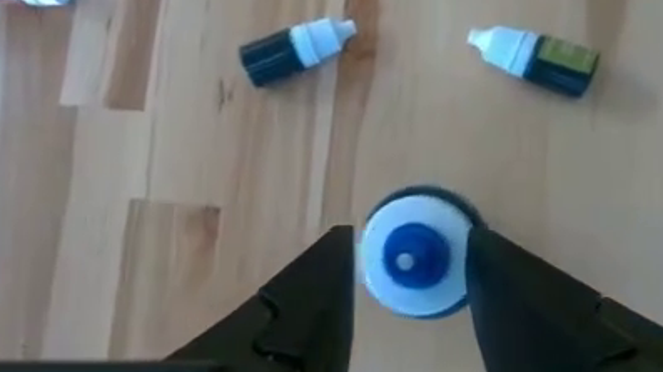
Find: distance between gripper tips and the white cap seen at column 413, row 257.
My estimate: 0.3 centimeters.
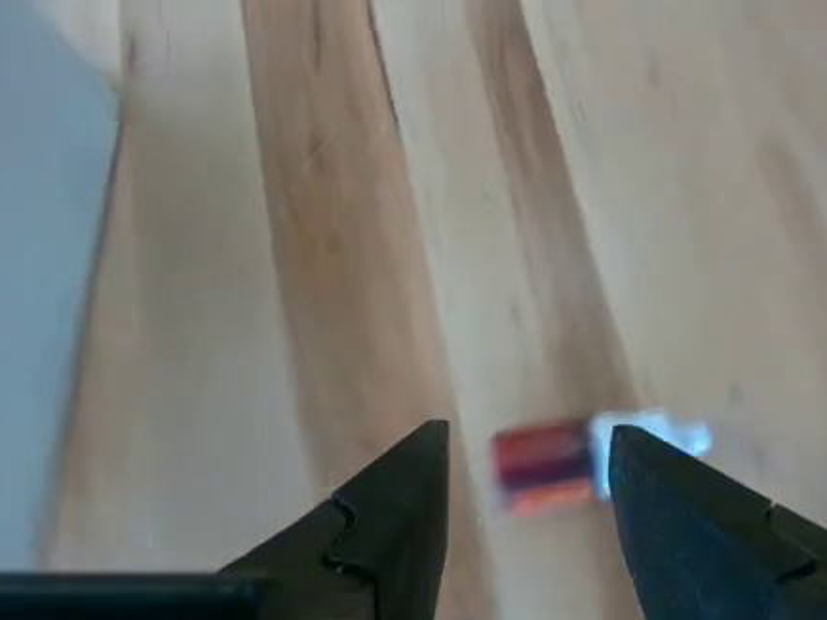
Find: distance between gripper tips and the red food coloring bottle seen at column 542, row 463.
My estimate: 4.2 centimeters.
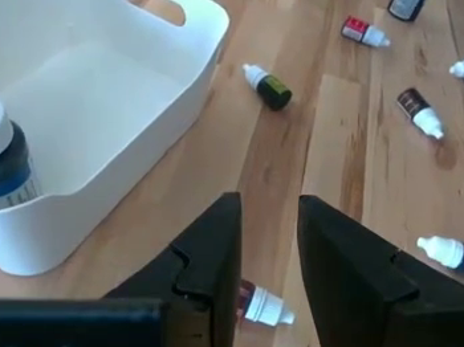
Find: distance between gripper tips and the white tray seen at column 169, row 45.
My estimate: 24.3 centimeters.
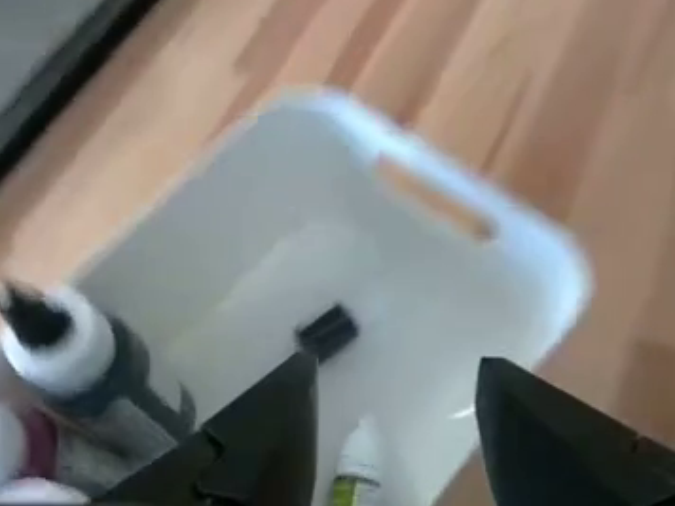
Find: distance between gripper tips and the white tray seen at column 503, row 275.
My estimate: 14.2 centimeters.
